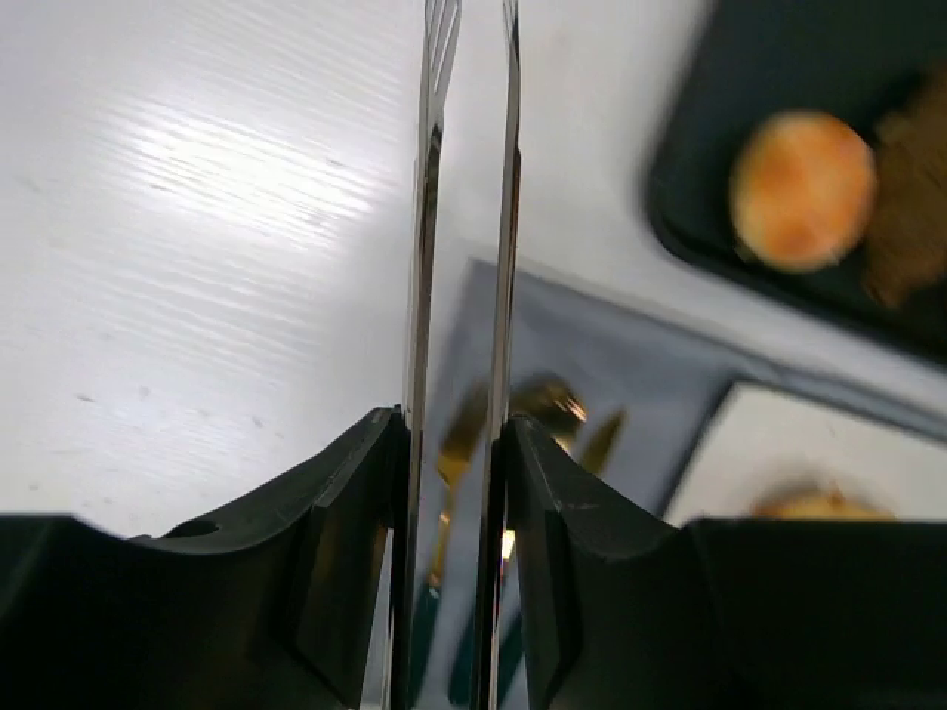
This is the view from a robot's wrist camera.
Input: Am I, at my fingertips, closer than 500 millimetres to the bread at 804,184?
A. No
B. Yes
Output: B
